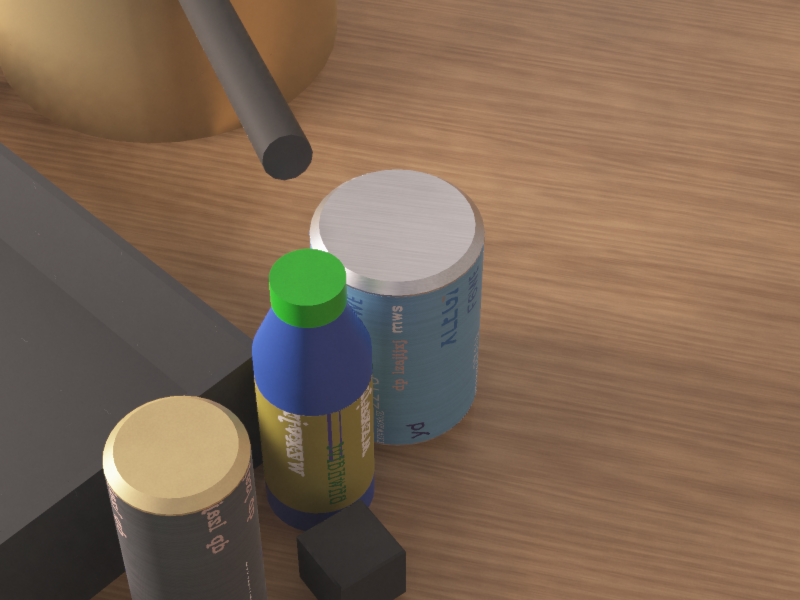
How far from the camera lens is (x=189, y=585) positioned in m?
0.630

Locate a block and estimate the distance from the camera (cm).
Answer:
(352, 557), 69.9 cm

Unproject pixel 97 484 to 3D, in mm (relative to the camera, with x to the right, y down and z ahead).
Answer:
(-121, 74, 680)

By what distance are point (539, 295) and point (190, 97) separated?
21.3cm

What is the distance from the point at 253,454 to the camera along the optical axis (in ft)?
2.495

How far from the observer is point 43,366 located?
0.805 m

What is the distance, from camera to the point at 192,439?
612 millimetres

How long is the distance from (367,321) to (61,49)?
0.266 metres

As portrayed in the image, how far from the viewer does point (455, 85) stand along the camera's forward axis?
0.942m

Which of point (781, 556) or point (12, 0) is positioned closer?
point (781, 556)

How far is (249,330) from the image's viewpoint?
32.42 inches

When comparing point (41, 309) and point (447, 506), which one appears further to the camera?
point (41, 309)

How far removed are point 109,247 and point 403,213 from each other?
139 millimetres

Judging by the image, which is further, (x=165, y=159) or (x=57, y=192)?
(x=165, y=159)

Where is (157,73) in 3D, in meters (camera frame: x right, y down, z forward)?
(-0.124, -0.116, 0.874)

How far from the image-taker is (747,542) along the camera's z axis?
2.435 ft

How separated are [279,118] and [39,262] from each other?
0.189 meters

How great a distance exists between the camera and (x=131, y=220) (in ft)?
2.864
